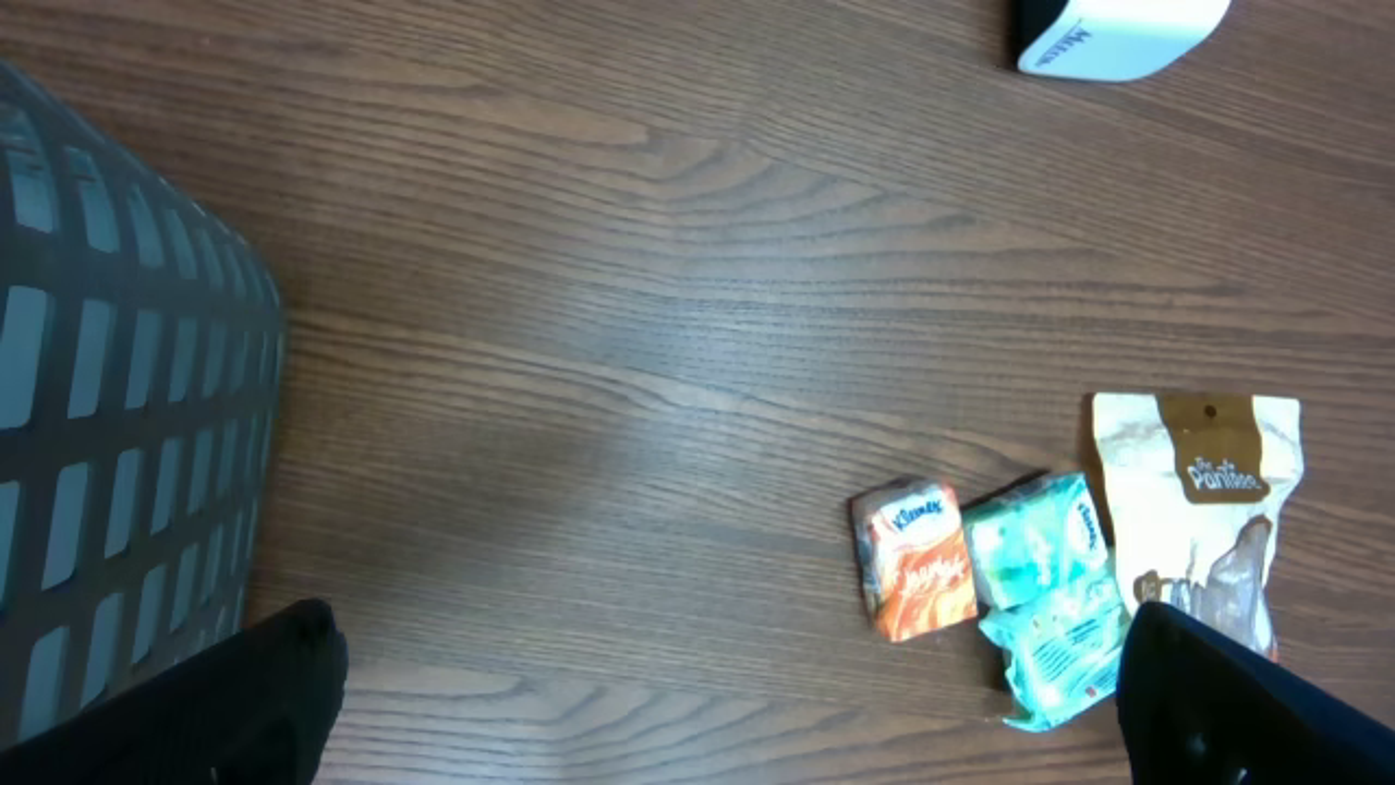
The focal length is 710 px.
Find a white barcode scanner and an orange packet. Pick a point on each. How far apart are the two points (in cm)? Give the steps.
White barcode scanner: pixel (1093, 40), depth ≈ 36.6 cm
Orange packet: pixel (912, 552), depth ≈ 36.1 cm
Difference across the image ≈ 28.3 cm
Depth difference = 36.6 - 36.1 = 0.5 cm
Total distance = √(difference across the image² + depth difference²) = √(28.3² + 0.5²) = 28.3 cm
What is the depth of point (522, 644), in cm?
35.5
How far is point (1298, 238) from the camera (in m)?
0.44
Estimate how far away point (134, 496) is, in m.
0.18
